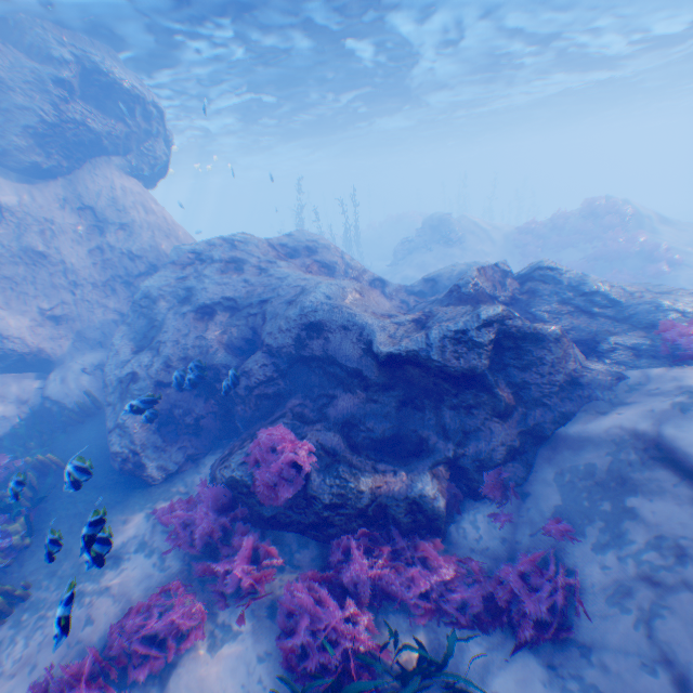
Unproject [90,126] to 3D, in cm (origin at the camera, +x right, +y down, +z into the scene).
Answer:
(-883, -760, 1195)

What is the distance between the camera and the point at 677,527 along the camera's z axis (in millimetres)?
4559

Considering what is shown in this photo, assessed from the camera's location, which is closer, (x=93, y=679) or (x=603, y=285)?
(x=93, y=679)

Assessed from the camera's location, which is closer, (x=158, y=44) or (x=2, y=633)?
(x=2, y=633)

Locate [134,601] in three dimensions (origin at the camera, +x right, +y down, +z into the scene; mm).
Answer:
(-3413, 4111, 5586)

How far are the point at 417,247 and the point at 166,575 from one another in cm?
2488

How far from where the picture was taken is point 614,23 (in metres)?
17.0

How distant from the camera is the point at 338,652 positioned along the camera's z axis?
463 cm

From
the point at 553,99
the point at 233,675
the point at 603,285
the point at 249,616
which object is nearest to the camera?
the point at 233,675

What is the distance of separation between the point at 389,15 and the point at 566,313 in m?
13.8

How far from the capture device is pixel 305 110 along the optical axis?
25109mm

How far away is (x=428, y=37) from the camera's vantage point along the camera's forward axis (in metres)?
16.0

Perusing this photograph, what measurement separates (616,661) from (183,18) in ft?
63.8

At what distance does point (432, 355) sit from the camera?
21.5ft

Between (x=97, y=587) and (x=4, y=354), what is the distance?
7.91 meters

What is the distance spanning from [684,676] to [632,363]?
481 centimetres

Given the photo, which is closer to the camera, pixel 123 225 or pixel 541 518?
pixel 541 518

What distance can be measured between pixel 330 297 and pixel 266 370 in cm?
234

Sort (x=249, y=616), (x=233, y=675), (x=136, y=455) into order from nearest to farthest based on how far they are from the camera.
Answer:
(x=233, y=675)
(x=249, y=616)
(x=136, y=455)

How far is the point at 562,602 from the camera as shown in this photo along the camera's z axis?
4961 mm

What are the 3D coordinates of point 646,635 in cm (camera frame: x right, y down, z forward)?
(371, 357, 428)

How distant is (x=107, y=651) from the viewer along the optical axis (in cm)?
497

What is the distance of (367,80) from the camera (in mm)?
20547
